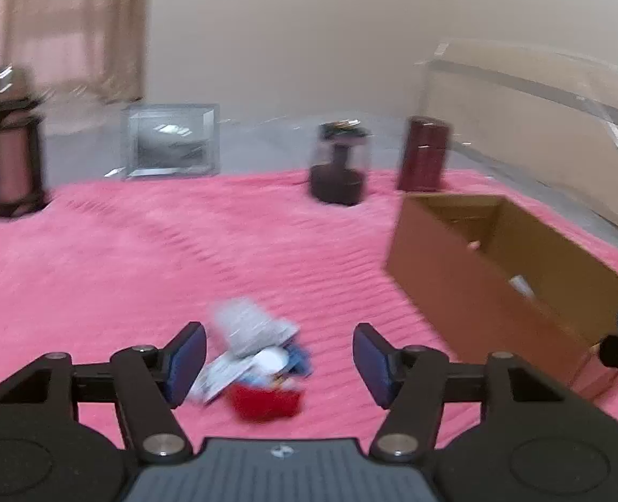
> What's farther from the viewpoint: the point at column 301, row 393 or the point at column 472, row 187?
The point at column 472, row 187 is the more distant one.
> In this picture, how far from the camera is the pink blanket seen at column 77, row 301? Use m.
0.4 meters or so.
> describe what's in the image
A black gripper reaches over a pink cloth-covered surface with a small pile of mixed items in front of it, an open brown cardboard box on the right, and a few dark containers and a silver-framed object toward the back.
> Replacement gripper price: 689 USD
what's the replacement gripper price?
The replacement gripper costs 689 USD.
